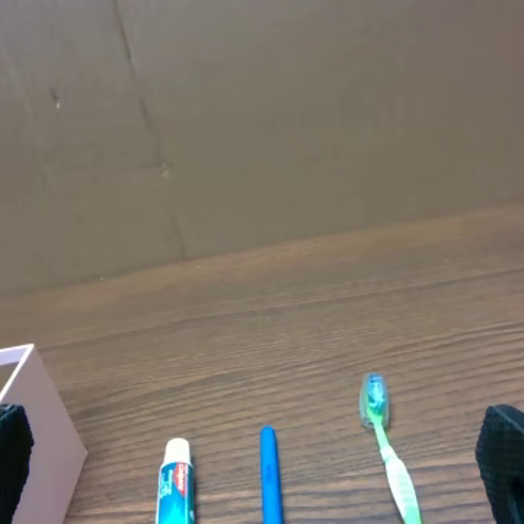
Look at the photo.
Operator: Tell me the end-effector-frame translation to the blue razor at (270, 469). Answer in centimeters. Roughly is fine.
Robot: right by 1; down by 17; forward by 14
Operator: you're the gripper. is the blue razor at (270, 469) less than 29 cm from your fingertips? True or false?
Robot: True
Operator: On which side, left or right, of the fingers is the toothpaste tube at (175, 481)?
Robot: left
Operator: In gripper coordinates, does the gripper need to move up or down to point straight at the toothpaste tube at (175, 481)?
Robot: down
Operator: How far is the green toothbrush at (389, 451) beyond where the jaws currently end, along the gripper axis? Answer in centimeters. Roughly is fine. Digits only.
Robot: 15
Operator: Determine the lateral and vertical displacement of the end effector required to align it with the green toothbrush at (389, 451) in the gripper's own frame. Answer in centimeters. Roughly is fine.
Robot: right by 9; down by 16
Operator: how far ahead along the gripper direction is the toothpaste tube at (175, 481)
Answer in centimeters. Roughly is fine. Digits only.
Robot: 14
